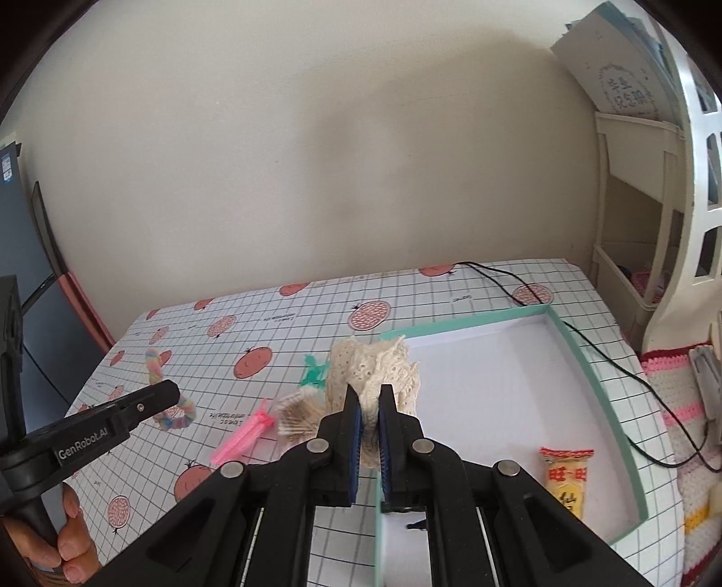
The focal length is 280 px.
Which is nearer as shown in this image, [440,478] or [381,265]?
[440,478]

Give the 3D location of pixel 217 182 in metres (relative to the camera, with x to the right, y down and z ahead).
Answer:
(-0.338, -0.310, 0.514)

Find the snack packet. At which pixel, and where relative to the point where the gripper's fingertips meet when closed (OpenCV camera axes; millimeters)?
[566,479], offset (161, 93, 22)

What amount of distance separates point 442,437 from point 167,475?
36.3 centimetres

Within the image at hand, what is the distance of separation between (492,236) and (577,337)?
0.912ft

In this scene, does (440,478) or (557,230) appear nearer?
(440,478)

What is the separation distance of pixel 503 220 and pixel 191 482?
660mm

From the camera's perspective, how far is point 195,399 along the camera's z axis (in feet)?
1.224

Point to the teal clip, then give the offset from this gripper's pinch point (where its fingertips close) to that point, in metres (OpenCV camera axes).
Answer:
(314, 373), offset (-0.067, 0.034, 0.218)

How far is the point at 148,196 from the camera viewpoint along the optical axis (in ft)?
1.826

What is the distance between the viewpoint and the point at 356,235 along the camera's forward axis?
0.551m

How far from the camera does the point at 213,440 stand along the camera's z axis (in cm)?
30.4

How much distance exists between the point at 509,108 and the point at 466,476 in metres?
0.524

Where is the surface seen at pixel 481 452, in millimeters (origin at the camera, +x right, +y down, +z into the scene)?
(108, 126, 222)

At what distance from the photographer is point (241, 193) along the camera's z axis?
526 millimetres

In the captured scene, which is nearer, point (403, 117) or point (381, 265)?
point (403, 117)

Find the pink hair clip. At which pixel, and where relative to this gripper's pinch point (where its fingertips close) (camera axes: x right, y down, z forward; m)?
[246, 436], offset (-0.137, 0.098, 0.147)

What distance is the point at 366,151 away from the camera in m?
0.436

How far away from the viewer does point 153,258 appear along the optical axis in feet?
2.293

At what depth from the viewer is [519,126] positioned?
340 millimetres
